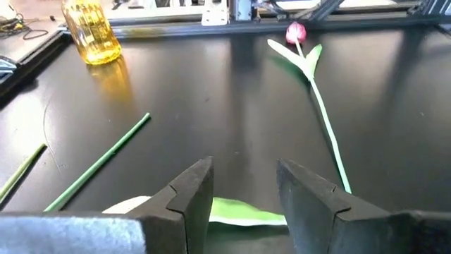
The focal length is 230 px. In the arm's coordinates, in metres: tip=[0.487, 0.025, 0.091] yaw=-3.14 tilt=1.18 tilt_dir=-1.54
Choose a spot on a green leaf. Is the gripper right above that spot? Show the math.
Green leaf: pixel (239, 211)
Spot straight below the gripper: (248, 246)
Error right in the picture ≈ -0.006 m
Error up in the picture ≈ 0.016 m
Picture right, in the arm's axes = (cos(yaw), sin(yaw)) = (cos(-3.14), sin(-3.14)) = (-1.000, -0.002)
Picture up, in the arm's axes = (-sin(yaw), cos(yaw)) = (0.002, -1.000)
Move = error right × picture right + error up × picture up = -0.006 × (-1.000, -0.002) + 0.016 × (0.002, -1.000) = (0.006, -0.016) m
Goal = tip + move = (0.487, 0.025) + (0.006, -0.016) = (0.493, 0.009) m
Length of the move = √(0.006² + (-0.016)²) = 0.017 m
Lined up (within 0.02 m)? 0.017 < 0.02, so yes
